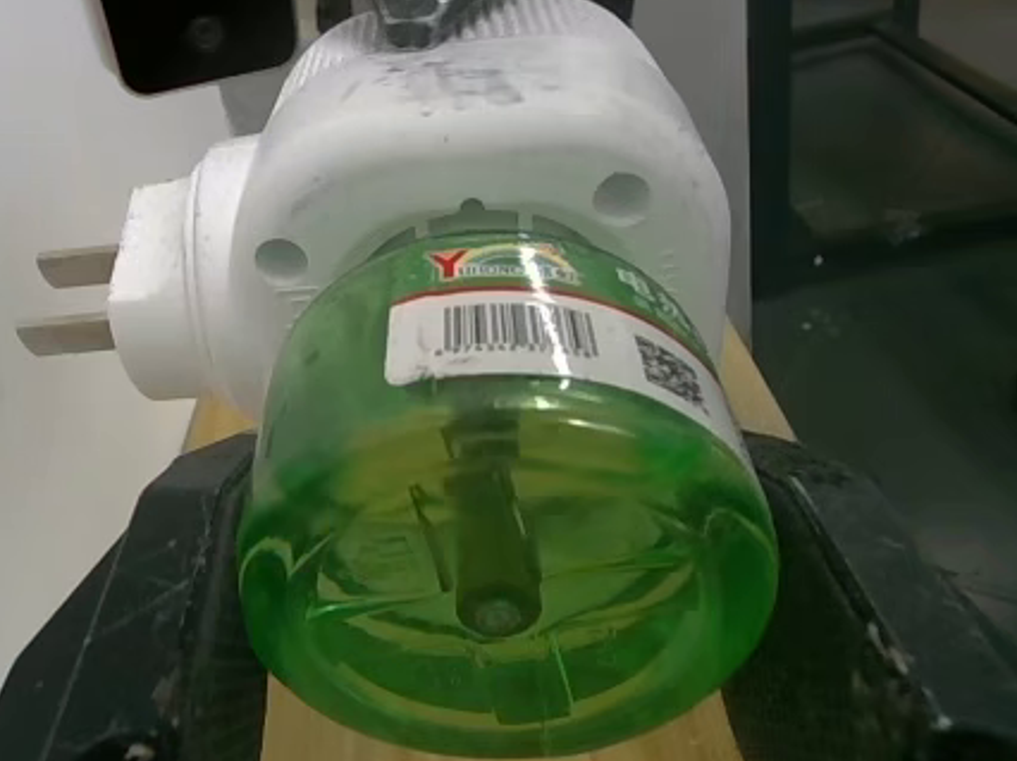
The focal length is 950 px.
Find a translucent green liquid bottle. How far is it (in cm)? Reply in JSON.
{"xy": [509, 549], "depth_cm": 7.1}
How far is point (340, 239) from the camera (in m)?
0.096
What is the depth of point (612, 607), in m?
0.074
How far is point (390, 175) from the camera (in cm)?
9.2
